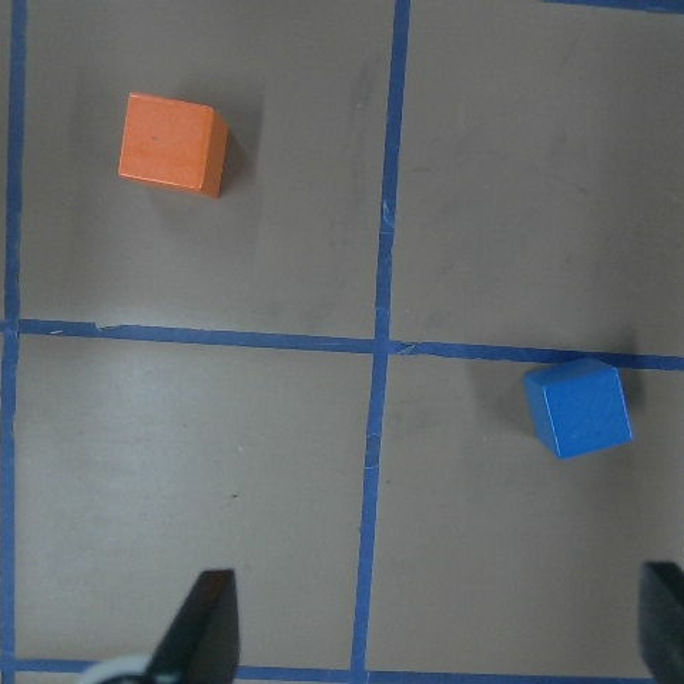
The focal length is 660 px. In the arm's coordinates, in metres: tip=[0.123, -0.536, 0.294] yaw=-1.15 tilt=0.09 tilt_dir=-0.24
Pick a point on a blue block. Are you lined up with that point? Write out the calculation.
Blue block: at (576, 399)
Spot straight below the gripper: (379, 410)
Gap right in the picture ≈ 0.119 m
Gap up in the picture ≈ 0.011 m
Picture right, in the arm's axes = (cos(yaw), sin(yaw)) = (cos(-1.15), sin(-1.15)) = (0.408, -0.913)
Picture up, in the arm's axes = (-sin(yaw), cos(yaw)) = (0.913, 0.408)
Move = gap right × picture right + gap up × picture up = 0.119 × (0.408, -0.913) + 0.011 × (0.913, 0.408) = (0.059, -0.104) m
New position = tip + move = (0.123, -0.536) + (0.059, -0.104) = (0.182, -0.640) m
Length of the move = √(0.059² + (-0.104)²) = 0.120 m
Lined up (within 0.02 m)? 0.120 ≥ 0.02, so no
